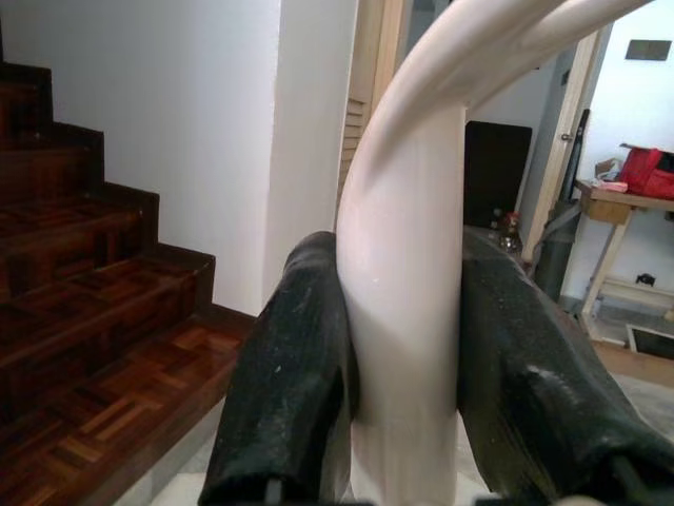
Quick sanity check: the dustpan handle at <405, 317> more than 4 cm out from the camera? Return a boolean.
true

the depth at the spot at pixel <574, 328>?
6.1 cm

What's the camera's distance to the spot at pixel <432, 220>?
6.4 cm

How far does the camera sit from the spot at pixel <394, 195>?
6.3 cm

Camera distance of the spot at pixel <452, 150>?
6.4 cm

Work out how far the spot at pixel <55, 469> is from the camera's viewpoint.
81.2 cm

If I'm looking through this camera, how far away is the spot at pixel <411, 111>?
6.0 cm

What depth would a depth sensor at the camera report for the spot at pixel <415, 297>?
6.6 cm

